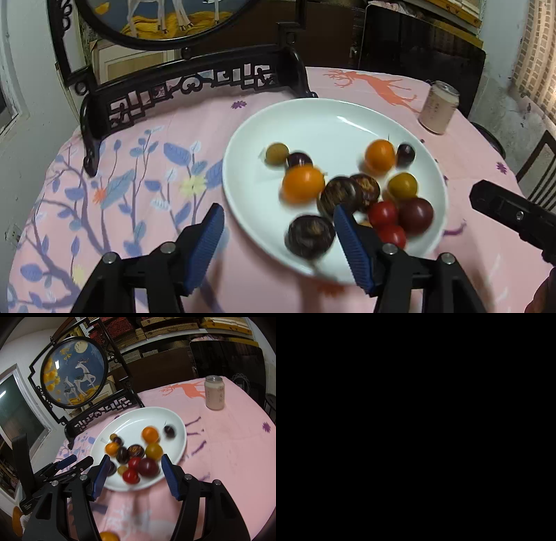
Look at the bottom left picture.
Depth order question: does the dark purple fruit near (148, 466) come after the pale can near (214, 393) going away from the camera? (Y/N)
N

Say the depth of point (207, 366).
66.9 centimetres

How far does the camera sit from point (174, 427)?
24.7 centimetres

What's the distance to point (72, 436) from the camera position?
46.3 centimetres

